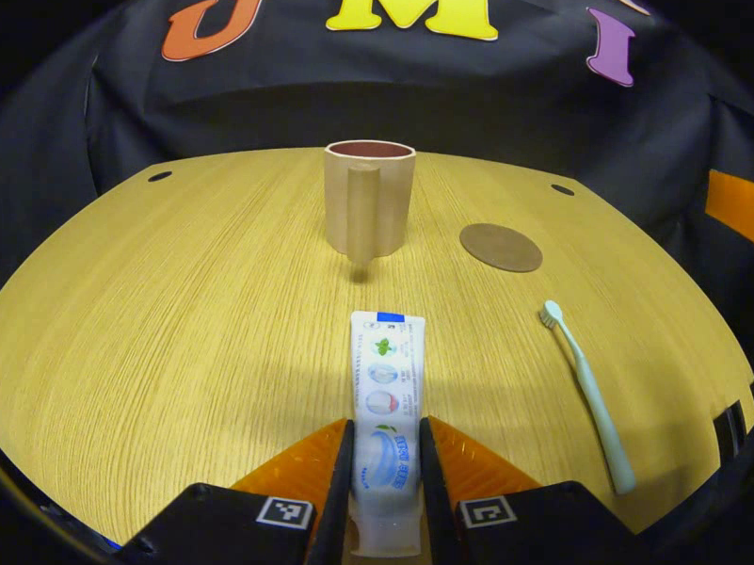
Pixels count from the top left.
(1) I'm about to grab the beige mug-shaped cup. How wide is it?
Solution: To fit around the beige mug-shaped cup, the fingers should spread 66 millimeters.
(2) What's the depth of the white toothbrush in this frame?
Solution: The camera sees the white toothbrush at a depth of 202 millimeters.
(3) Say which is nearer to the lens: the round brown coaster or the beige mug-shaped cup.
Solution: Measured from the camera, the closer of the round brown coaster and the beige mug-shaped cup is the beige mug-shaped cup.
